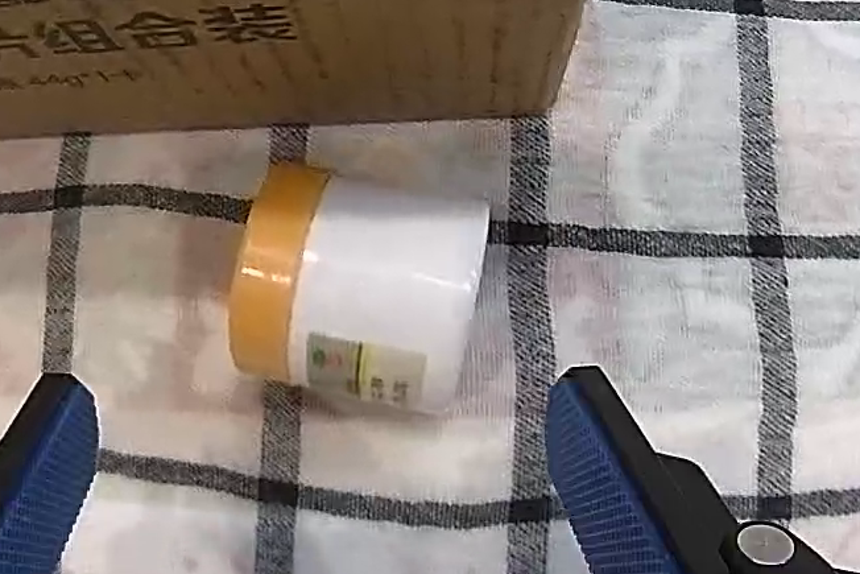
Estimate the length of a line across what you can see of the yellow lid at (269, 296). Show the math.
True size: about 3.7 cm
Opposite edges: (257, 374), (291, 163)
Apparent size = sqrt((291 - 257)^2 + (374 - 163)^2) = 214 px
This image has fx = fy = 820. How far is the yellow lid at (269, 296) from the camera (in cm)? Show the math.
Depth = focal length * true size / apparent size = 820 * 3.7 / 214 = 14.2 cm
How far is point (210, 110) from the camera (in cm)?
16.6
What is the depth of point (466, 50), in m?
0.136
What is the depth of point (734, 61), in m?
0.166
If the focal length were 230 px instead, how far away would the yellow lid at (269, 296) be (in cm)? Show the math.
Depth = focal length * true size / apparent size = 230 * 3.7 / 214 = 4.0 cm
